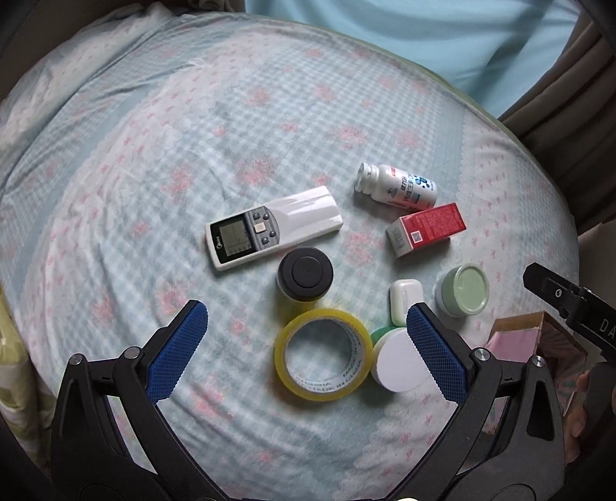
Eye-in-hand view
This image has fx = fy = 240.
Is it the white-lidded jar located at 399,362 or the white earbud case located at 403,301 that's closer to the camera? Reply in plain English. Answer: When the white-lidded jar located at 399,362 and the white earbud case located at 403,301 are compared by distance to the camera, the closer is the white-lidded jar.
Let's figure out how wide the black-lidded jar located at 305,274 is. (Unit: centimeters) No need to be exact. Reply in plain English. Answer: The real width of the black-lidded jar located at 305,274 is roughly 5 centimeters.
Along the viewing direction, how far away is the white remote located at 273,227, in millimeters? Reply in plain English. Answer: Measured from the camera, the white remote located at 273,227 is 262 millimeters away.
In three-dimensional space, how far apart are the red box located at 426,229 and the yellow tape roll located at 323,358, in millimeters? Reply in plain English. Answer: A straight line from the red box located at 426,229 to the yellow tape roll located at 323,358 would be 192 millimeters long.
